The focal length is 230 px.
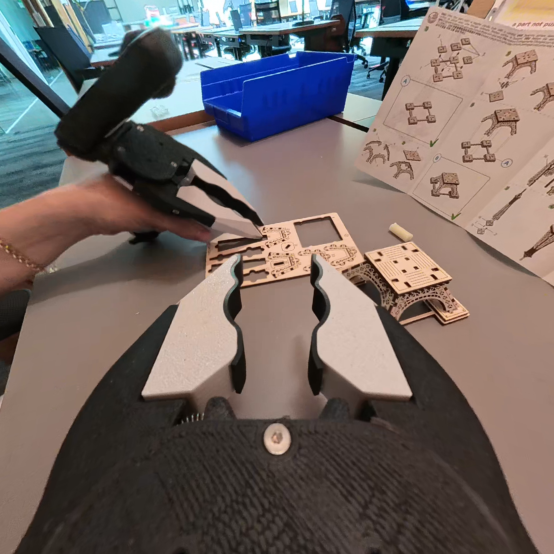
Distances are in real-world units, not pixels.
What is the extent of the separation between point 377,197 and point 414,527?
338 millimetres

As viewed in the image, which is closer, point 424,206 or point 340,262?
point 340,262

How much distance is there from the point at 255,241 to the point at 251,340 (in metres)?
0.125

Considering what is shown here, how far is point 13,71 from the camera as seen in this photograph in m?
0.800

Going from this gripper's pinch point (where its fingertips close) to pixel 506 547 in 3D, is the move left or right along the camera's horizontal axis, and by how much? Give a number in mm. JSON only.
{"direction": "right", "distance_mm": 39}

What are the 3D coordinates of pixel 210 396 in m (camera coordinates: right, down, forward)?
(-0.019, 0.034, 0.066)

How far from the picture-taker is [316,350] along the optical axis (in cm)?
7.4

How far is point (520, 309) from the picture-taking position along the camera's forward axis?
0.634 feet

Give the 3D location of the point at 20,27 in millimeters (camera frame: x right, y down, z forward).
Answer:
(-4332, -4206, 3919)

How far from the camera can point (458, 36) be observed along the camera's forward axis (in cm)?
24.0

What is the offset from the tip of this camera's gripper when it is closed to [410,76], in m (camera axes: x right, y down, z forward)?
(0.155, -0.218, 0.117)

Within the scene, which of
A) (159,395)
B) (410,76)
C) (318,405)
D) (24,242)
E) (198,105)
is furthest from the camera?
(198,105)

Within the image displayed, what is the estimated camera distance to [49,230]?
214mm

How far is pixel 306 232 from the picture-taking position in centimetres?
28.4

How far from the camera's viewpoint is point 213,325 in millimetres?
82

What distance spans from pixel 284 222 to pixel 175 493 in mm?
277

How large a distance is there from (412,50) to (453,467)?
1.249ft

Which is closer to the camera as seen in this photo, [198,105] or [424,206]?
[424,206]

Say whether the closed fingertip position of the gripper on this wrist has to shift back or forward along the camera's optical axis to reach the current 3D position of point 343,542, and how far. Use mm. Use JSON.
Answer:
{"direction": "back", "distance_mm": 115}

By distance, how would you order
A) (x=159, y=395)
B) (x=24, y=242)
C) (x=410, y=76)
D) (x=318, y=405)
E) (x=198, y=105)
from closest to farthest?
(x=159, y=395) → (x=318, y=405) → (x=24, y=242) → (x=410, y=76) → (x=198, y=105)

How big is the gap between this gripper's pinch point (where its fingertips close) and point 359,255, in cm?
13.1

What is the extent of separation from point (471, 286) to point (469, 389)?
97 mm

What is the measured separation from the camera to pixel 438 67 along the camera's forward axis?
256 millimetres

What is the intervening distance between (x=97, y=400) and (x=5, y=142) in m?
5.315

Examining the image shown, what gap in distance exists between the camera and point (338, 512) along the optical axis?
40 millimetres

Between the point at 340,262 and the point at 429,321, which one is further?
the point at 340,262

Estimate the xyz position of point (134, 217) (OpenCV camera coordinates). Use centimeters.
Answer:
(-14.2, -5.9, 23.1)
